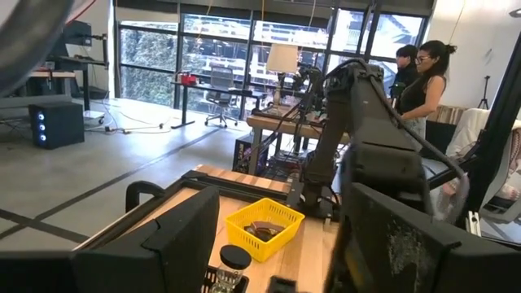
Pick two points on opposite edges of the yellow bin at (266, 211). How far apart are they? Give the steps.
Real span ≈ 12.2 cm
Edges: (238, 210), (287, 242)
Span in the image = √((287 - 238)² + (242 - 210)²) = 59 px
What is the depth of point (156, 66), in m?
4.92
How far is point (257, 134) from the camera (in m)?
2.06
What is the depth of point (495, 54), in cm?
353.0
